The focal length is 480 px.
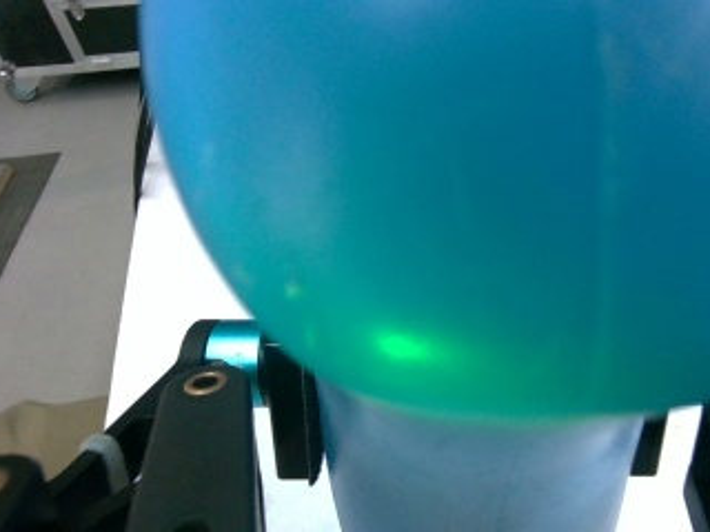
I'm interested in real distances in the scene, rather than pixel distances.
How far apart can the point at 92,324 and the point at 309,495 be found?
45.00 inches

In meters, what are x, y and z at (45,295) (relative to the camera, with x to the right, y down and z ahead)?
(-0.766, 0.075, 1.268)

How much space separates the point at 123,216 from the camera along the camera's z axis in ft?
4.81

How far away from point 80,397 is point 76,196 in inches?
29.24

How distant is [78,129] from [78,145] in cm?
10.8

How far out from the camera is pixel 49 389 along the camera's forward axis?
1.08m

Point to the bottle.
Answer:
(506, 200)

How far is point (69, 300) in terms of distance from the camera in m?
1.25

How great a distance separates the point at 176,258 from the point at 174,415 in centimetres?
28.7

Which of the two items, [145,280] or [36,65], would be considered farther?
[36,65]

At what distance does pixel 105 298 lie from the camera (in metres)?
1.25

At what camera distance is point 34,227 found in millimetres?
1453

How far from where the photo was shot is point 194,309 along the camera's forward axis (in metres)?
0.30

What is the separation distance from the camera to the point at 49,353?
45.18 inches

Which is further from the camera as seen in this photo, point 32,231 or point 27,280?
point 32,231

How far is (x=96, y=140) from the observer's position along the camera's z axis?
1.76 metres

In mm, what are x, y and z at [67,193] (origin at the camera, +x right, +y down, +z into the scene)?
(-875, -221, 1554)

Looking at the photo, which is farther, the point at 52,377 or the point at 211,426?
the point at 52,377
